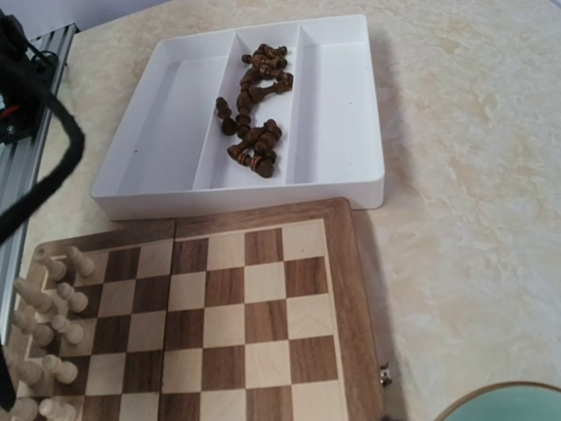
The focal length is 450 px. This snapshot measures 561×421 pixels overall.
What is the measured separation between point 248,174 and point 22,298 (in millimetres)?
226

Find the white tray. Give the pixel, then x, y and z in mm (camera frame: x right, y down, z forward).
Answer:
[342, 106], at (69, -108, 456)

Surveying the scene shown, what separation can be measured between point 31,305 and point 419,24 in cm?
53.7

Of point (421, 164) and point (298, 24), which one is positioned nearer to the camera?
point (421, 164)

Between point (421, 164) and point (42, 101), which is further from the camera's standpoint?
point (42, 101)

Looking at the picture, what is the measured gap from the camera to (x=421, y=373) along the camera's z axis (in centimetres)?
28.4

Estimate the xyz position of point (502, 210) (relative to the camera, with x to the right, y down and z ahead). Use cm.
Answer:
(18.8, 0.0, 34.7)

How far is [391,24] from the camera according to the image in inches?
21.44

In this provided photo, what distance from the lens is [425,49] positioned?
500mm

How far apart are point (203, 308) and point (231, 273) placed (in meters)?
0.034

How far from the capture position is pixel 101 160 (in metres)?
0.481

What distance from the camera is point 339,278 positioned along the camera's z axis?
311 mm

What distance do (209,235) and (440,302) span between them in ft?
0.606

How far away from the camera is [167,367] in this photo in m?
0.292

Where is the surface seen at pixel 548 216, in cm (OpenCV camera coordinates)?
(22.5, 0.4, 33.6)

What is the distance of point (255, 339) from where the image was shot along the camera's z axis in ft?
0.965

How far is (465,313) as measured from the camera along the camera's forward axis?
30.2 centimetres

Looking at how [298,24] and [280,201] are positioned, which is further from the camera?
[298,24]
